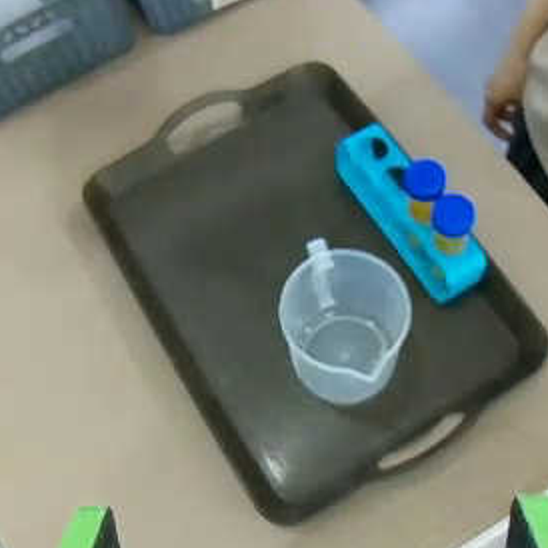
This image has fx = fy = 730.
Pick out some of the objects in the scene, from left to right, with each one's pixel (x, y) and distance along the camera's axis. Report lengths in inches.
- dark brown serving tray: [205, 221], 27.0 in
- clear plastic beaker: [345, 317], 25.1 in
- blue tube rack: [371, 161], 25.1 in

